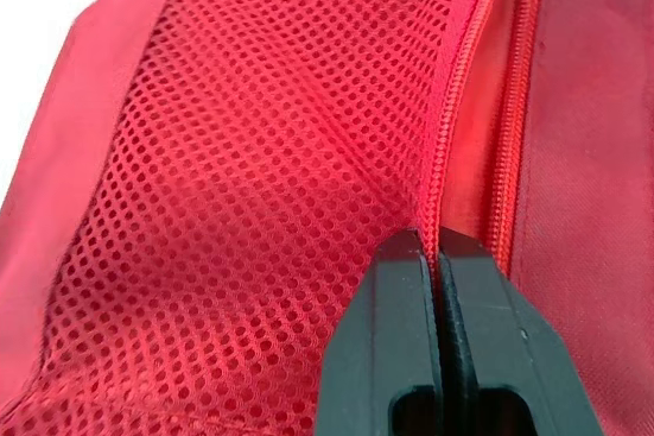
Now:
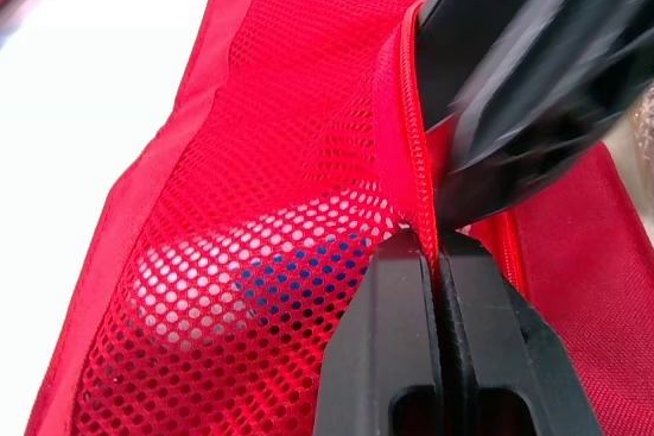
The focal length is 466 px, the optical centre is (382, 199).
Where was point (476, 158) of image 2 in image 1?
moved
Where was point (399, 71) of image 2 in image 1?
moved
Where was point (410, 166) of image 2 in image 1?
moved
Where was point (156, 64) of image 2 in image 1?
out of view
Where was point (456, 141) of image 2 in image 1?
moved
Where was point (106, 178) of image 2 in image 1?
out of view
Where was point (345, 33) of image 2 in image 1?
out of view
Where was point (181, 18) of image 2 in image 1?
out of view
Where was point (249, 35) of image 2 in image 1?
out of view
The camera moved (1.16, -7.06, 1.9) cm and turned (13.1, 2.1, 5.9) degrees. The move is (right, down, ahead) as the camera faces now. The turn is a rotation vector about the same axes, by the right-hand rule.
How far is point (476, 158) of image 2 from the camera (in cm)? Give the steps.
In image 1: it moved, so can't triangulate
Estimated depth ≈ 9.2 cm
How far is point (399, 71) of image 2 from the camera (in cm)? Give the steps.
In image 1: it moved, so can't triangulate
Estimated depth ≈ 10.5 cm
